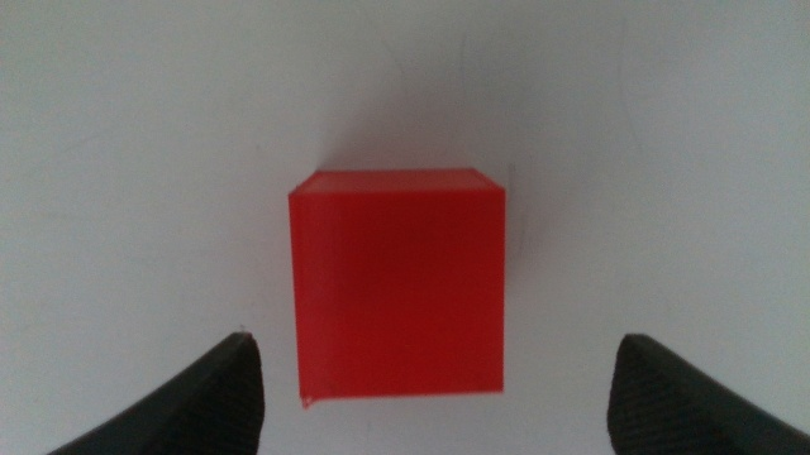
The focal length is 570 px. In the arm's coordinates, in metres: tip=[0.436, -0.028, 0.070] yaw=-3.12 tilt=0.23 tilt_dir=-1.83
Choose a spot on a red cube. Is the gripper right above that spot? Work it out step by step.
Red cube: at (399, 290)
Where the gripper would land: (426, 364)
Error right in the picture ~ -0.007 m
Error up in the picture ~ 0.018 m
Picture right, in the arm's axes = (cos(yaw), sin(yaw)) = (cos(-3.12), sin(-3.12)) = (-1.000, -0.022)
Picture up, in the arm's axes = (-sin(yaw), cos(yaw)) = (0.022, -1.000)
Move = error right * picture right + error up * picture up = -0.007 * (-1.000, -0.022) + 0.018 * (0.022, -1.000) = (0.007, -0.018) m
Target = tip + move = (0.436, -0.028) + (0.007, -0.018) = (0.443, -0.046) m
Length of the move = sqrt(0.007**2 + (-0.018)**2) = 0.019 m
Lined up (within 0.02 m)? 0.019 < 0.02, so yes
